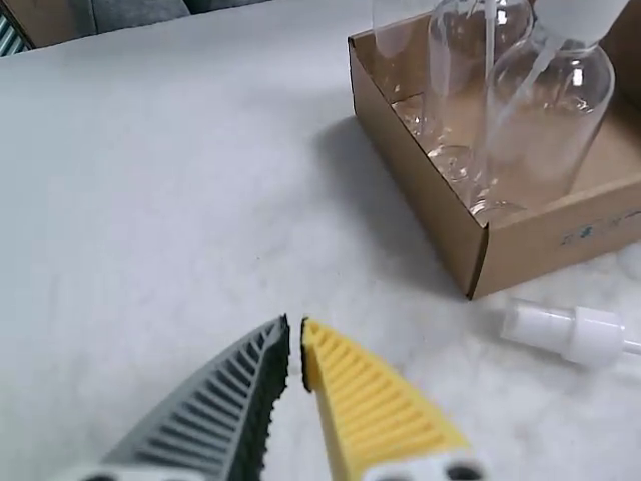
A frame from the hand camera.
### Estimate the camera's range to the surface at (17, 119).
Around 33.8 centimetres

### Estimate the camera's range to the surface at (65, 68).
Around 37.4 centimetres

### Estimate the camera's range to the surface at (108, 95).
Around 34.2 centimetres

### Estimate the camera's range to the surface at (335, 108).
Around 30.1 centimetres

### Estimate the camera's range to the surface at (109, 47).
Around 38.5 centimetres

